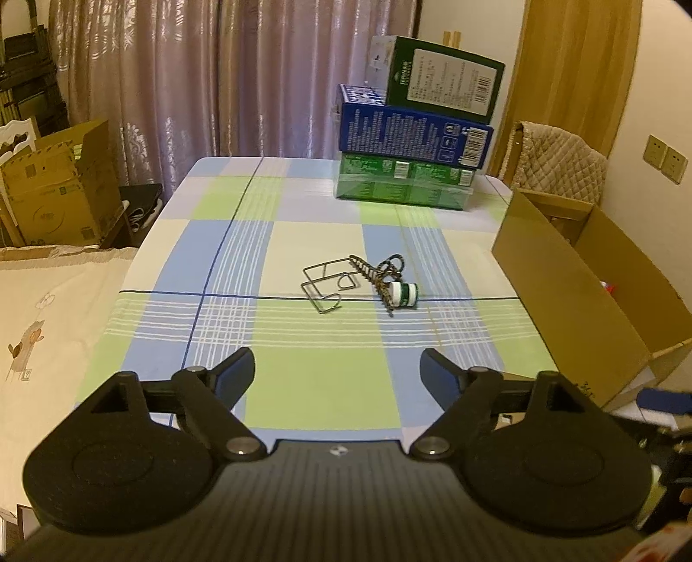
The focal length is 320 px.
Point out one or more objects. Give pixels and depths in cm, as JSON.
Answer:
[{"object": "checked blue-and-green tablecloth", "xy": [328, 389], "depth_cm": 30.9}]

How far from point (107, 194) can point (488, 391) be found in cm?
130.1

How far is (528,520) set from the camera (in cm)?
3.4

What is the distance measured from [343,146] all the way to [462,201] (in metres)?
0.26

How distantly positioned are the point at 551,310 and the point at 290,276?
357 millimetres

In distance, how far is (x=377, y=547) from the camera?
35 millimetres

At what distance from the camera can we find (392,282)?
40.1cm

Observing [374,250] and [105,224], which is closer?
[374,250]

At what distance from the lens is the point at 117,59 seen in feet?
3.32

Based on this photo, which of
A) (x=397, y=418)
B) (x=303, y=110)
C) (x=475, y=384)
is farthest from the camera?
(x=303, y=110)

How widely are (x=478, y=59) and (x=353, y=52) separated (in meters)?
1.02

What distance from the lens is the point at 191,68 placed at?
1.15 metres

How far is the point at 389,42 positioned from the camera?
432mm

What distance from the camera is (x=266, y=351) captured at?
0.34 metres

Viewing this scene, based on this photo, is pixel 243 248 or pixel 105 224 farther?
pixel 105 224

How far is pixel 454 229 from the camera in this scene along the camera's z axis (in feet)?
1.85

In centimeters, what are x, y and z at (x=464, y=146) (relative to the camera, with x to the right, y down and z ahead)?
(23.0, -23.5, 52.6)

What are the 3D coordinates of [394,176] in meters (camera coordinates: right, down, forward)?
(0.102, -0.181, 0.566)
